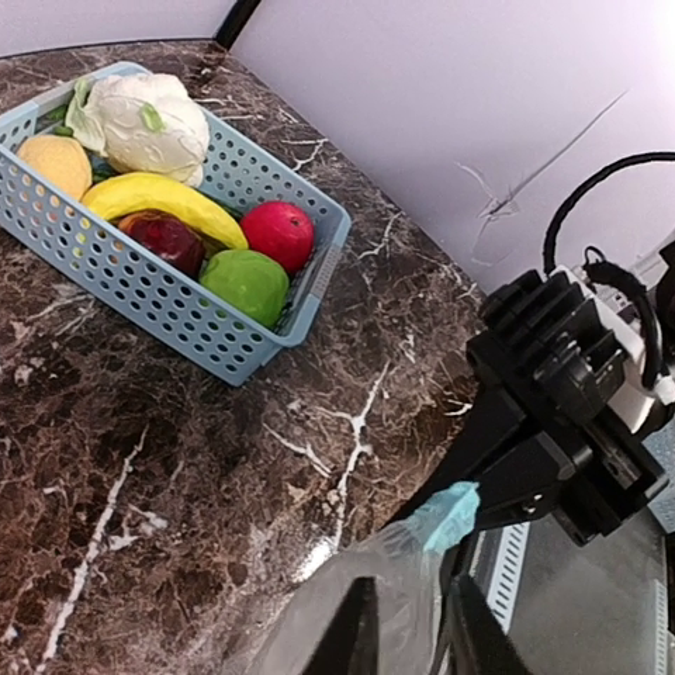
right of the claw: the cauliflower?
no
What's the distance to the cauliflower from the camera position (millimetres)?
292 millimetres
Would the hand remain short of the light blue basket at (97, 256) following a 100 millimetres forward move along its axis?
yes
Need the left-right offset of the light blue basket at (97, 256) wrt the fingertips. Answer in millimetres.
left: 220 millimetres
